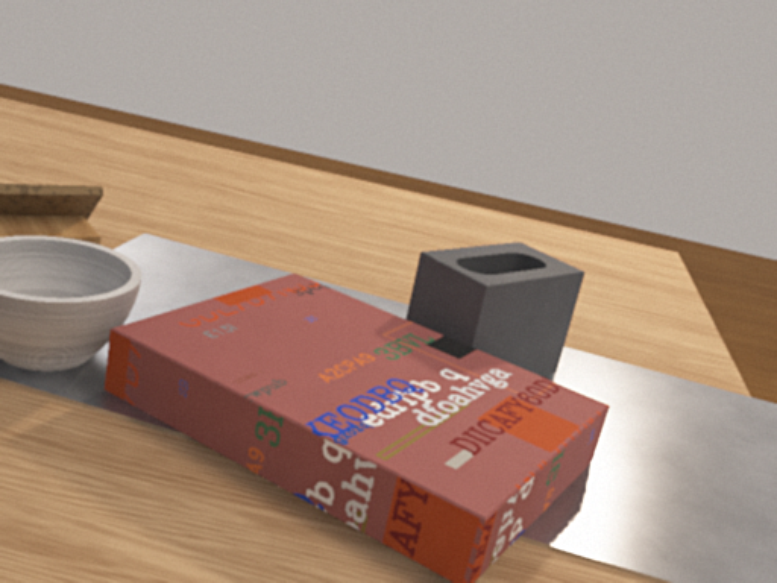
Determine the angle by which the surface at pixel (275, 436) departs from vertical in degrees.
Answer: 0
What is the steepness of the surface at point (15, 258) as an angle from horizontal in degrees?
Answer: 79
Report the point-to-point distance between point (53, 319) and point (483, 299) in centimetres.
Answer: 21
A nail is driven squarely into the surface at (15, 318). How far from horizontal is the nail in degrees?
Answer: 12
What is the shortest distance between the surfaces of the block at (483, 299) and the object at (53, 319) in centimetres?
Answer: 15
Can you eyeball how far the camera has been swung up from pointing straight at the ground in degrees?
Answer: 70
